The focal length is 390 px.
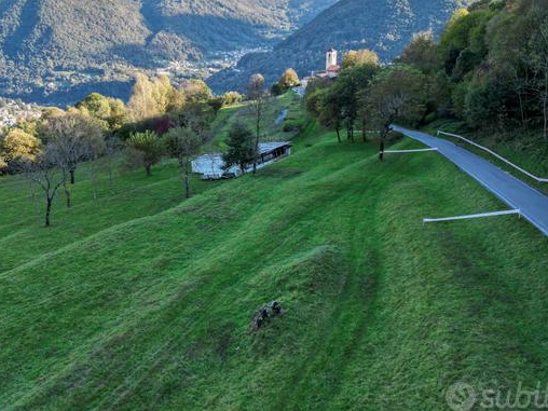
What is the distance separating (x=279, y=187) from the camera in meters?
45.4

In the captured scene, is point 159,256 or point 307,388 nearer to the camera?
point 307,388

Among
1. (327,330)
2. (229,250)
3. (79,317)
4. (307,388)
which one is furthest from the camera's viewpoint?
(229,250)

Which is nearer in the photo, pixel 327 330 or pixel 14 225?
pixel 327 330

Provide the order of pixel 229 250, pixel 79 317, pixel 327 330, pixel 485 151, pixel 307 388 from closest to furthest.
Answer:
1. pixel 307 388
2. pixel 327 330
3. pixel 79 317
4. pixel 229 250
5. pixel 485 151

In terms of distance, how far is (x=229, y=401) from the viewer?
1491 centimetres

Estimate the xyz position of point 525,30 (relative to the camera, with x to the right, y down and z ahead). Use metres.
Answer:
(25.14, -17.46, 38.80)

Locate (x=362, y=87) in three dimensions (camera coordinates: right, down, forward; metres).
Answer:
(13.43, -17.76, 58.84)

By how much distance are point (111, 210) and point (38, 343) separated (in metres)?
30.6

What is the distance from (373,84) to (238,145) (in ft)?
66.2

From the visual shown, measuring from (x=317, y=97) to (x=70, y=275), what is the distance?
55.7 metres

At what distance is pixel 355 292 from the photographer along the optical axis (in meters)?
21.1

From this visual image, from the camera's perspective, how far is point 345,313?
1937cm

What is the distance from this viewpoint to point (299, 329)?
18.2 m

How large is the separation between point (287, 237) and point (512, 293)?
50.6 feet

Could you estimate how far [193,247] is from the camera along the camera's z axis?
3105 centimetres

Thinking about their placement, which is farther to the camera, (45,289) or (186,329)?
(45,289)

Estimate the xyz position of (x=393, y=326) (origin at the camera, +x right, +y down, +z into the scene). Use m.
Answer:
(5.30, 5.35, 17.79)

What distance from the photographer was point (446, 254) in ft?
73.0

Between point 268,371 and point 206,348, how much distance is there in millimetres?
3719

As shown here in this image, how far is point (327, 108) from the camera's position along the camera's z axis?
60.9 m

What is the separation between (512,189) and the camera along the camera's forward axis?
98.8ft

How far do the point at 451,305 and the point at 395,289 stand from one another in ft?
10.9
